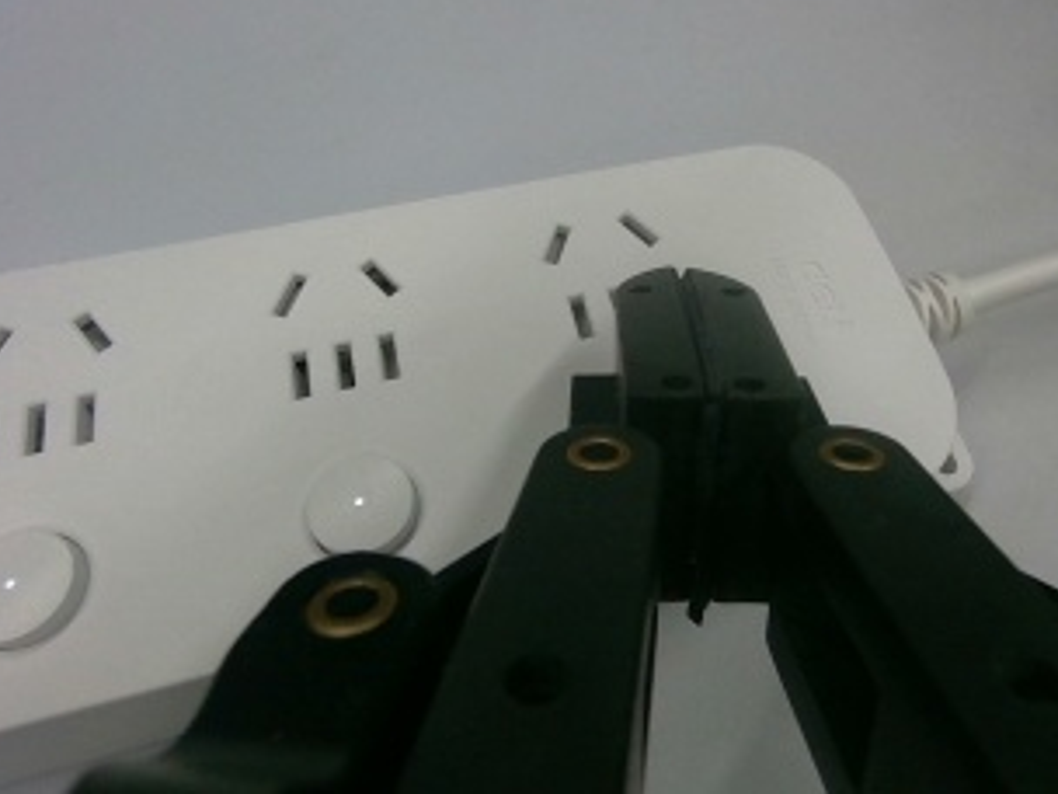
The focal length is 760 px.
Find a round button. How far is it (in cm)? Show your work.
Position in the image: (19, 590)
Edge pixels: (20, 531), (20, 645)
Apparent size = 645 - 531 = 114 px
Real size ≈ 1.5 cm
Depth = focal length × real size / apparent size = 760 × 1.5 / 114 = 10.0 cm
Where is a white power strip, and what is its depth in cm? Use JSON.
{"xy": [161, 402], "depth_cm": 10.8}
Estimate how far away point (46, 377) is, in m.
0.108
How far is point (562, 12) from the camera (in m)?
0.196
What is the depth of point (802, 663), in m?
0.077
